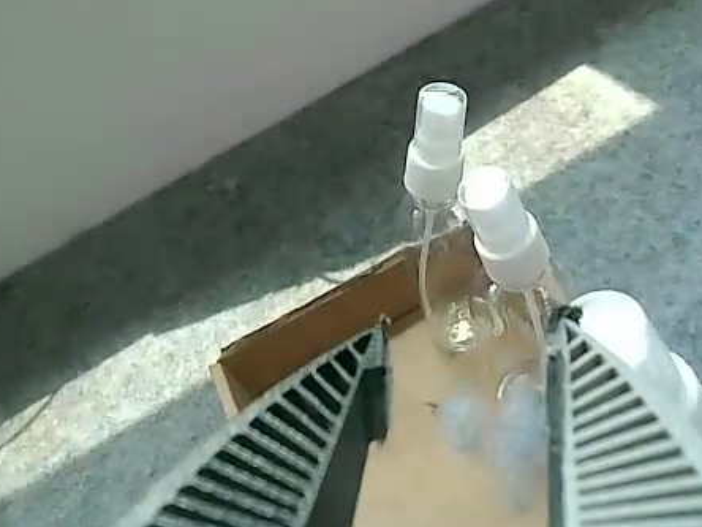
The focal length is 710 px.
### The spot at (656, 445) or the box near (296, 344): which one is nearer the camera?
The spot at (656, 445)

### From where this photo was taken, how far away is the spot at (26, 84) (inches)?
15.9 in

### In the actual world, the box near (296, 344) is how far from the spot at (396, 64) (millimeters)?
249 mm

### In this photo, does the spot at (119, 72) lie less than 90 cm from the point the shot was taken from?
Yes

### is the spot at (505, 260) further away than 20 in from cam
No

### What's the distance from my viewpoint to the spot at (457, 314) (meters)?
0.363 m

